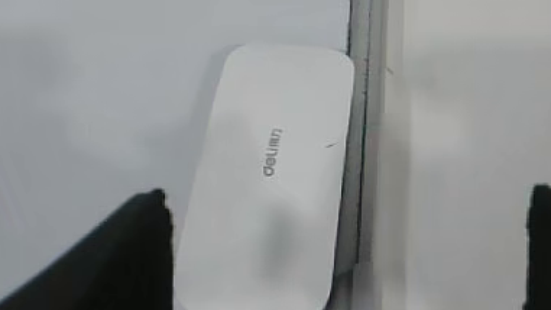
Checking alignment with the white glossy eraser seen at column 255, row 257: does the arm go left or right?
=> Hmm, left.
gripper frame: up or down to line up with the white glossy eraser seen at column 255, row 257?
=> The gripper should go down.
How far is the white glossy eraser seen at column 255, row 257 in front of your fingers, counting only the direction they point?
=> It's 12.5 centimetres.
